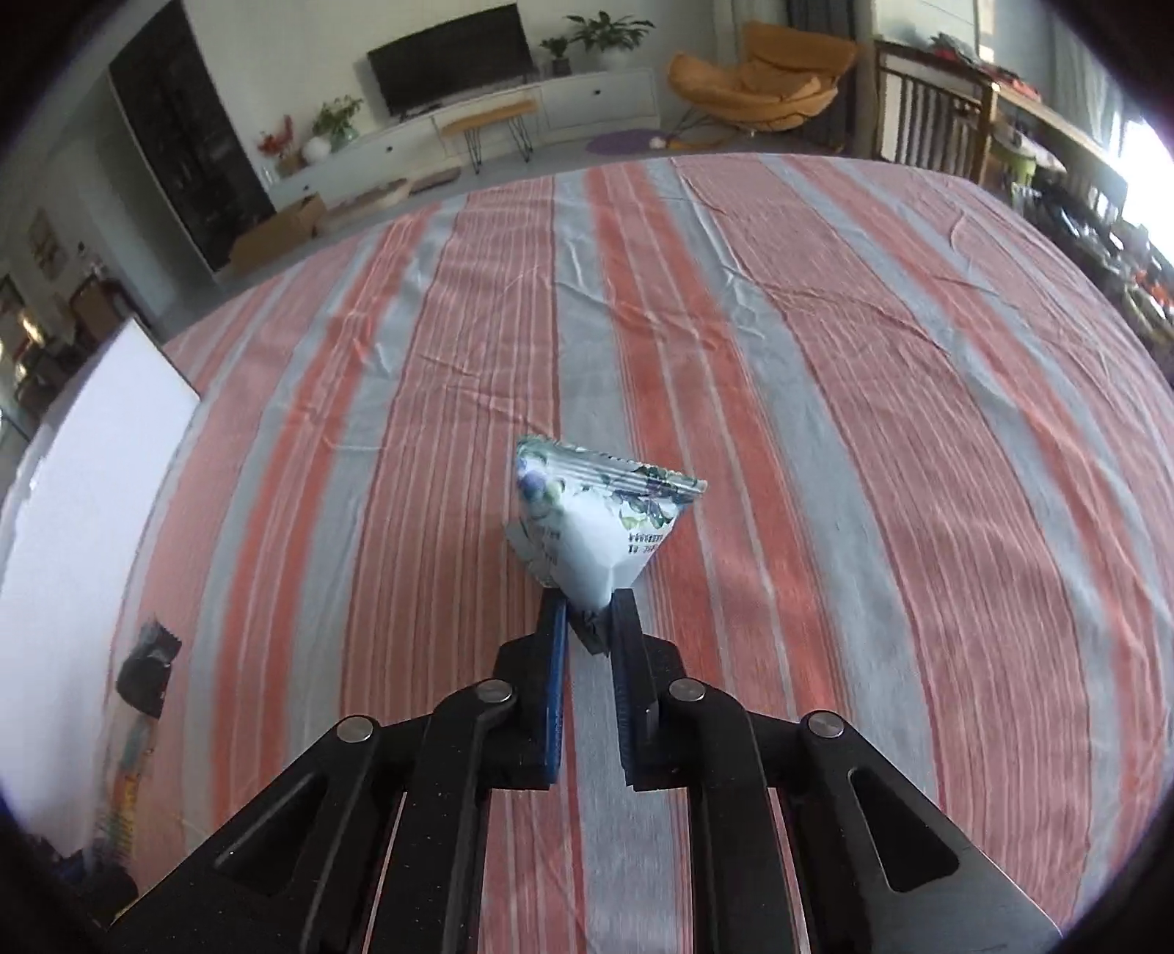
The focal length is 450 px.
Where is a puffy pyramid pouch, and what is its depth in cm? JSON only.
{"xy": [599, 518], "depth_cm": 10.8}
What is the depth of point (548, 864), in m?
0.094
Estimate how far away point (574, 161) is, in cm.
171.5
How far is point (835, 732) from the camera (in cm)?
6.1
